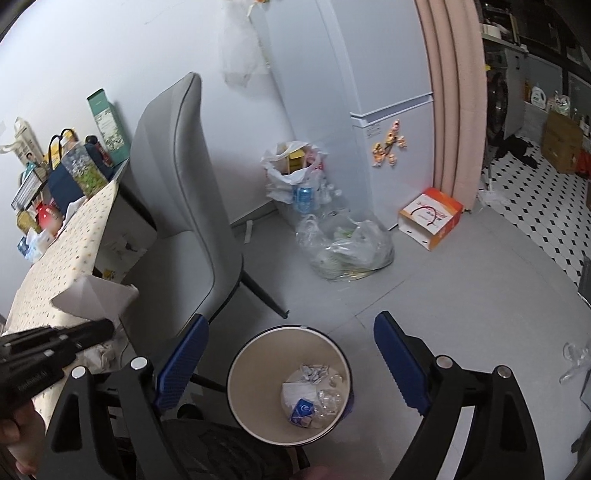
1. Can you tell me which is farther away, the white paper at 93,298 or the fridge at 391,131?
The fridge, by depth.
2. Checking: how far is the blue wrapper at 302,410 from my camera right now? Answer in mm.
It's 498 mm away.
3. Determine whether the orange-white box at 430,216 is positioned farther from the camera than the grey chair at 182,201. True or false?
True
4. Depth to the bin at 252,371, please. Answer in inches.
Estimated at 18.0 in.
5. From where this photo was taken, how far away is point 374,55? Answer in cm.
Maybe 54.2 cm.
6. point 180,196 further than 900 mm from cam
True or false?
False
